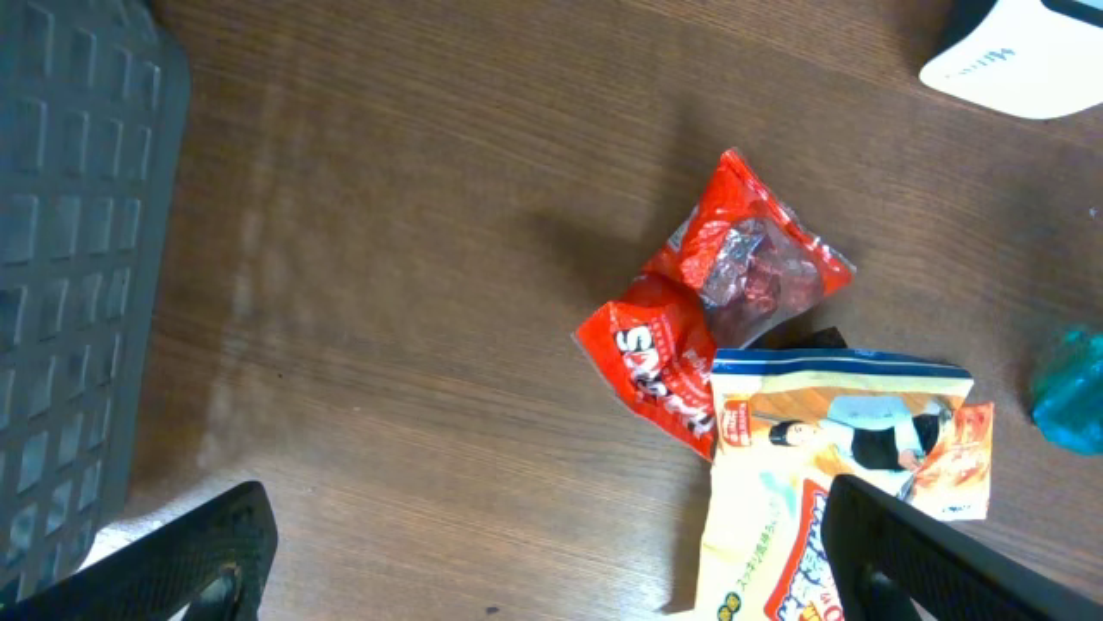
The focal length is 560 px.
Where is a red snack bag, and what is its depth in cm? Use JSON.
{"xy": [745, 269], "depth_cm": 31.7}
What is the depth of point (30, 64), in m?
0.205
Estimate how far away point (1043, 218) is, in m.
0.345
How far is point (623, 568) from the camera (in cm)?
37.2
